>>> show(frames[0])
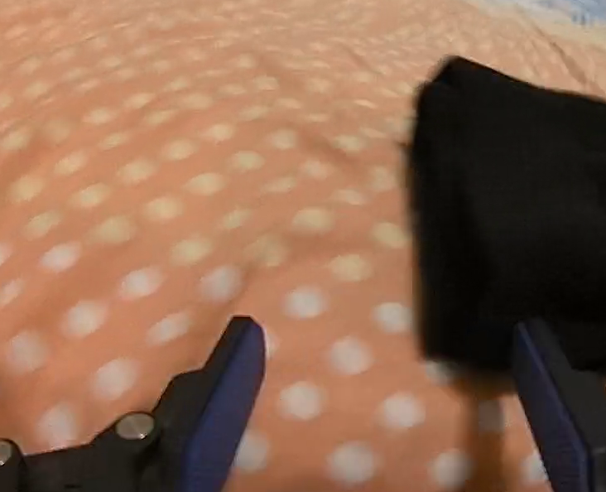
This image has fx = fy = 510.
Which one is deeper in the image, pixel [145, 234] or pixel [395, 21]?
Pixel [395, 21] is more distant.
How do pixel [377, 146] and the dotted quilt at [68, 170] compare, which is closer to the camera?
Pretty sure it's the dotted quilt at [68, 170].
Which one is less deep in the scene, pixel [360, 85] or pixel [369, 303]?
I'd say pixel [369, 303].
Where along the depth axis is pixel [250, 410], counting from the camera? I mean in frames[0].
I'd say 107 mm.
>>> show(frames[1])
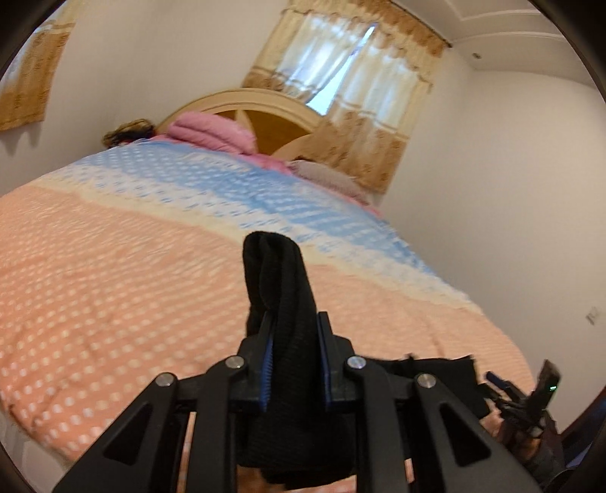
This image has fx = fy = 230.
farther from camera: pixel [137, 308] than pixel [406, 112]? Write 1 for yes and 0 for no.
0
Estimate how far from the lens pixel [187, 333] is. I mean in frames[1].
242 mm or so.
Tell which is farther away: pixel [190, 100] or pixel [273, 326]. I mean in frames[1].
Farther: pixel [190, 100]
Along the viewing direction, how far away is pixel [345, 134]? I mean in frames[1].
Roughly 1656 mm.
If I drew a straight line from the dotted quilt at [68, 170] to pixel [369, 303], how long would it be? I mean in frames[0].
Roughly 105 mm in a straight line.
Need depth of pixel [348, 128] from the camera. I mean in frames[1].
The depth is 1631 mm.
